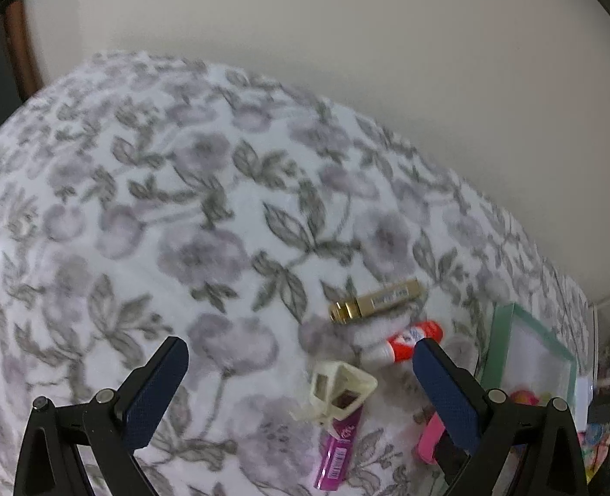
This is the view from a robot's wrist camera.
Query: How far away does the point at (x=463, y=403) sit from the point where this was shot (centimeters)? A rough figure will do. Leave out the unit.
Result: 6
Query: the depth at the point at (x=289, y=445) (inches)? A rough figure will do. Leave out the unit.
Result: 6
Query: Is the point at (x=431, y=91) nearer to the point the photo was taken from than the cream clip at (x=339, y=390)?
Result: Nope
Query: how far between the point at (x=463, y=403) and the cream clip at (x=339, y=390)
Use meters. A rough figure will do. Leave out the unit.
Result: 0.09
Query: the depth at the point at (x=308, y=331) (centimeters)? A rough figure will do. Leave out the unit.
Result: 20
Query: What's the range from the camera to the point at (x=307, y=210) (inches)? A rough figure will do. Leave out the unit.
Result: 10
